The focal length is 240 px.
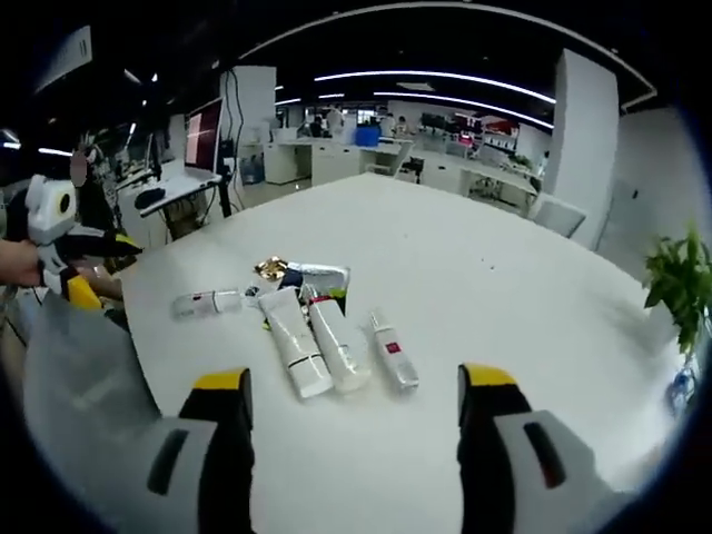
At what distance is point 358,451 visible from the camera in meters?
0.177

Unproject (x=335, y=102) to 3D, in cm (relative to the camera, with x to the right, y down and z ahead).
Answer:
(-48.0, -415.7, 491.3)

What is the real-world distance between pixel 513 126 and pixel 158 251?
6.267 meters

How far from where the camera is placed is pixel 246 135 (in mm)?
3436

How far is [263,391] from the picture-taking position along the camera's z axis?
226 mm

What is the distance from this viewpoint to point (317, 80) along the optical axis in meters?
4.355

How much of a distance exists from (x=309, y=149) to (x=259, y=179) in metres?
1.068

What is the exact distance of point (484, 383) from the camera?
3.05 inches

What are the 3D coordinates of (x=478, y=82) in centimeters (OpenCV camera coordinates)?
(272.1, -399.4, 336.9)

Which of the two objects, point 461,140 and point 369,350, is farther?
point 461,140

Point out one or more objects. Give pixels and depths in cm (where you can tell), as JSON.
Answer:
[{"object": "small red-labelled bottle", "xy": [395, 350], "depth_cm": 25.3}, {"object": "grey chair", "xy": [83, 378]}, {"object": "potted plant", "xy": [678, 284]}, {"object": "gold packet", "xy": [270, 268], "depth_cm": 42.4}]

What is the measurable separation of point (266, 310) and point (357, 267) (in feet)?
0.640

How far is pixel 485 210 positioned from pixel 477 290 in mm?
589

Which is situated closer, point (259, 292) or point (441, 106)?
point (259, 292)

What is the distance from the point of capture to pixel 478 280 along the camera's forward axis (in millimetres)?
422

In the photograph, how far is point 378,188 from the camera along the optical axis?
938 millimetres

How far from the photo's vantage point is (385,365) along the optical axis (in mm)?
268

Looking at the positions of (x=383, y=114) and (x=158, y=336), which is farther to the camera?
(x=383, y=114)
